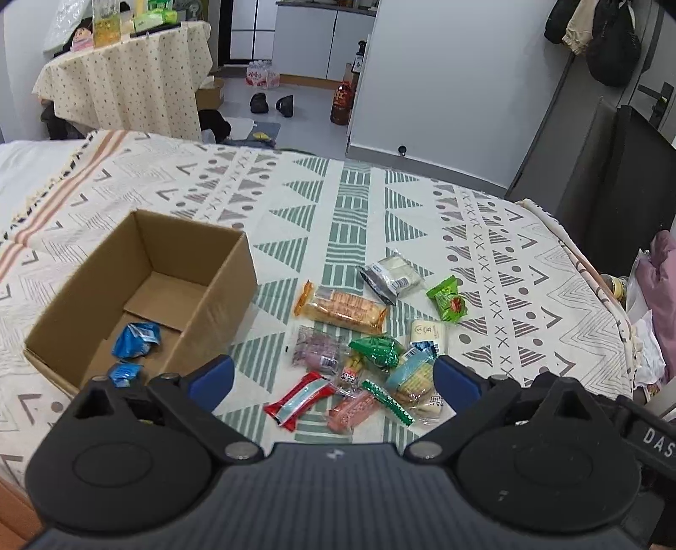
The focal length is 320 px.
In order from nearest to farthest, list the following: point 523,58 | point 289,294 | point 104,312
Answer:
point 104,312 < point 289,294 < point 523,58

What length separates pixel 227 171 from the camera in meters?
0.549

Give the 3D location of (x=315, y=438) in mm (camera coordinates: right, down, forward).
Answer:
(-17, 146, 269)

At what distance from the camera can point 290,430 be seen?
0.884 ft

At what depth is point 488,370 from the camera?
1.130 ft

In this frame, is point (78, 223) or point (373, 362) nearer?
point (373, 362)

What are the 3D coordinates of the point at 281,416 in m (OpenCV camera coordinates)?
(-0.048, 0.125, 0.271)

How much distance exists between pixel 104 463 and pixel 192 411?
3.0 cm

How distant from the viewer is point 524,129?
1259 mm

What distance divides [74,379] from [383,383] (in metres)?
0.331

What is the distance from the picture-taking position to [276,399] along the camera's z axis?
11.40 inches

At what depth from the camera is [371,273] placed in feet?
1.288

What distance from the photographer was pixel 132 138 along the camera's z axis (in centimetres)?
59.2

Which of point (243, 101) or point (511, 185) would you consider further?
point (243, 101)

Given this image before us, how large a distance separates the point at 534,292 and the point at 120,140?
92.5cm

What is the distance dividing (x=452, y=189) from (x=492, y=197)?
104 millimetres

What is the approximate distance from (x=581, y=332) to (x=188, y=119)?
3.645 ft

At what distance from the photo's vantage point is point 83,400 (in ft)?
0.217

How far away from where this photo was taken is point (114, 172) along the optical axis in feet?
1.695

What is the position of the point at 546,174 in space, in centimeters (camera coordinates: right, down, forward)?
(102.1, -51.8, 119.4)

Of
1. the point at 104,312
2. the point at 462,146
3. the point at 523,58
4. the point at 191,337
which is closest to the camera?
the point at 191,337

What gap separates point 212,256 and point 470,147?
154.1 cm

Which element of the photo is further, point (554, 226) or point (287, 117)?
point (287, 117)
